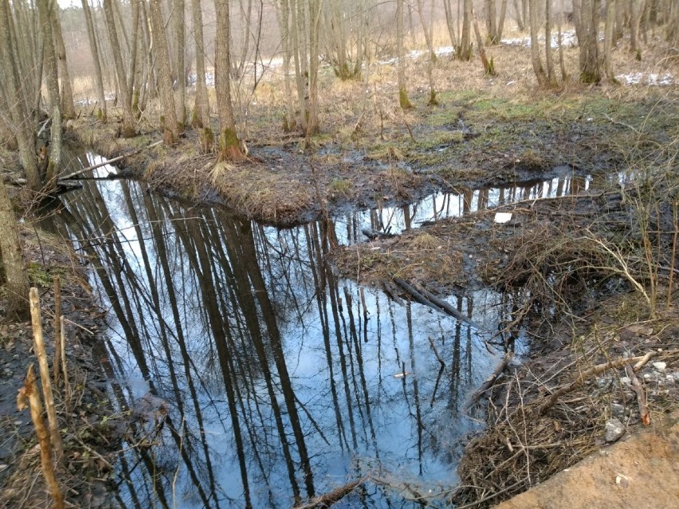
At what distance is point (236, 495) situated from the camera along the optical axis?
14.3ft

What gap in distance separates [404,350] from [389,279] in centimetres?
175

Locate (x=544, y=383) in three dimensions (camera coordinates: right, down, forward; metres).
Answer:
(1.88, 1.19, 4.42)

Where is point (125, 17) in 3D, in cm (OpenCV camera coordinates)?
(-1603, -1773, 3609)

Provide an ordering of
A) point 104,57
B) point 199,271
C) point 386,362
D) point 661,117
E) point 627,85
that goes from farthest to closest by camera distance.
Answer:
point 104,57
point 627,85
point 661,117
point 199,271
point 386,362

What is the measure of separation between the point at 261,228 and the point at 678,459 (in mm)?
8658

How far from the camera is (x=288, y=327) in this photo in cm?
696

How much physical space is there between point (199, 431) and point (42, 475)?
4.79 feet

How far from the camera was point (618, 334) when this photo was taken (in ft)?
15.2

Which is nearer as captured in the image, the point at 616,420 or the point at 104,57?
the point at 616,420

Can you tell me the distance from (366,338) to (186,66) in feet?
84.3

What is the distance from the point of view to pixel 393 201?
426 inches

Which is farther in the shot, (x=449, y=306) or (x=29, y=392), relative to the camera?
(x=449, y=306)

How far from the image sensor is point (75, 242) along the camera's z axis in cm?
1096

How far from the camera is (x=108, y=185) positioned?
1472 centimetres

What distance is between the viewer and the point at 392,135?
46.8 ft

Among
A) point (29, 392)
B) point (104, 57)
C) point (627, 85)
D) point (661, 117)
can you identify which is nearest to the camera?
point (29, 392)

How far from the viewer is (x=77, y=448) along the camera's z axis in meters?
4.52

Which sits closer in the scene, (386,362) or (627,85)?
(386,362)

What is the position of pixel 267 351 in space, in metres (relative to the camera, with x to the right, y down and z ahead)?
(-0.96, 1.29, 6.41)

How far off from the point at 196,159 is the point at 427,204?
659 cm

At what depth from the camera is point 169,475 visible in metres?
4.55

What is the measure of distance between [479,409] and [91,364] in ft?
15.5
